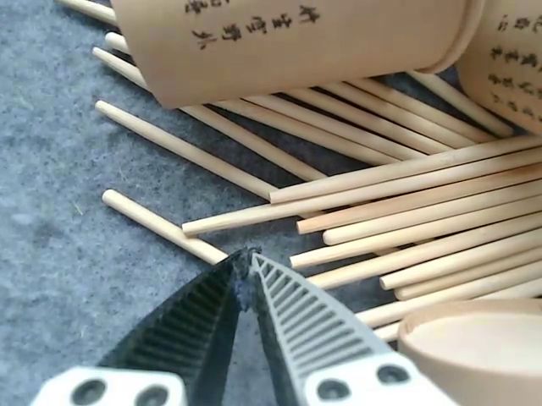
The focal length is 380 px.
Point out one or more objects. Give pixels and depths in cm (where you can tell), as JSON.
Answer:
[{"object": "loose stick", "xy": [160, 224], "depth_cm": 13.6}, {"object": "printed cup", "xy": [287, 39]}]

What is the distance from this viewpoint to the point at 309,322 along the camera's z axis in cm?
9.1

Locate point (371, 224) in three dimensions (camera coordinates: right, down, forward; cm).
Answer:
(3.4, 0.8, 13.0)

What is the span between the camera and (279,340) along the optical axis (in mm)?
87

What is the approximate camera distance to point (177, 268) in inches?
5.38

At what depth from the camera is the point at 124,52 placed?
5.88 inches

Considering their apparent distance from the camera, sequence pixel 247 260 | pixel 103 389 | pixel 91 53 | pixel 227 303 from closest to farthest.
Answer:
pixel 103 389 → pixel 227 303 → pixel 247 260 → pixel 91 53

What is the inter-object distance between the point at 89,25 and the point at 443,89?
0.454ft

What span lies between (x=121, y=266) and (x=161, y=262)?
1.4cm

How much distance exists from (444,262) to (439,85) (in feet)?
0.217

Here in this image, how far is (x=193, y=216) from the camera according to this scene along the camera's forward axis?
0.140 meters

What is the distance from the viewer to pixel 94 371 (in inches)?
2.84

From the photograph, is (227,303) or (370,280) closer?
(227,303)

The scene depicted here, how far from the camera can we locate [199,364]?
8.4 centimetres

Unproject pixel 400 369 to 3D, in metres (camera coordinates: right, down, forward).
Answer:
(0.025, 0.032, 0.074)

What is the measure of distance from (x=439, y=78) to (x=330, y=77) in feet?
0.186

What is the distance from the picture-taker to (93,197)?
0.140 metres

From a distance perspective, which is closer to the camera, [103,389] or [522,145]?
[103,389]
